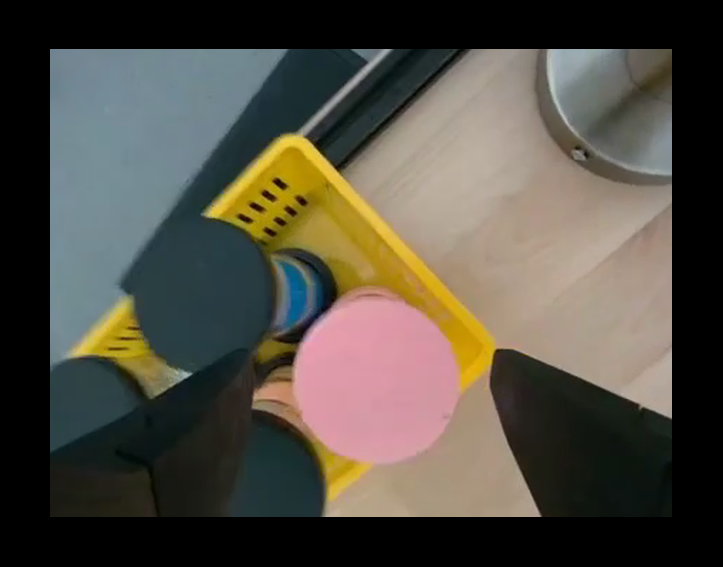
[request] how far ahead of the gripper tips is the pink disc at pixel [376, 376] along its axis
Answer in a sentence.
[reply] The approach depth from the fingertips to the pink disc at pixel [376, 376] is about 3.0 centimetres.
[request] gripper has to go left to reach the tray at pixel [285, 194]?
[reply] yes
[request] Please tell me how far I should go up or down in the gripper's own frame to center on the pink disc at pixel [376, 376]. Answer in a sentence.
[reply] For the arm to point straight at the pink disc at pixel [376, 376], its up/down shift in the gripper's own frame is 2.2 centimetres down.
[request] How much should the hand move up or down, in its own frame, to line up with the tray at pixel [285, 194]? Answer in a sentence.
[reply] In the end effector frame, the vertical misalignment between the approach axis and the tray at pixel [285, 194] is 2.4 centimetres up.
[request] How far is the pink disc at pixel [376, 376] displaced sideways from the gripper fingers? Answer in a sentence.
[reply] The lateral shift required before the jaws line up with the pink disc at pixel [376, 376] is 0.5 centimetres right.
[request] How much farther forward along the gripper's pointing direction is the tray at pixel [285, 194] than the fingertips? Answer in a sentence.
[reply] In the pointing direction, the distance still to close between the jaws and the tray at pixel [285, 194] is 10.5 centimetres.
